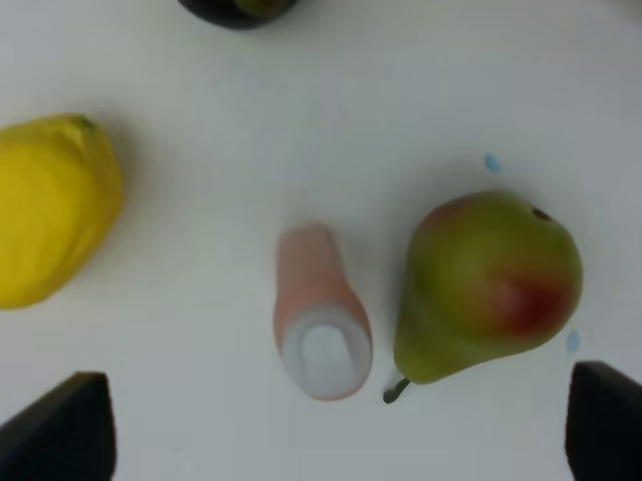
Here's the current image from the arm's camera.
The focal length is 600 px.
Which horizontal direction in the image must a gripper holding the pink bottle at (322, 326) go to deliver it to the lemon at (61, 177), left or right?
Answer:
left
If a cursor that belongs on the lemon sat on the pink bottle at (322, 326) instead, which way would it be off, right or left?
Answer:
right
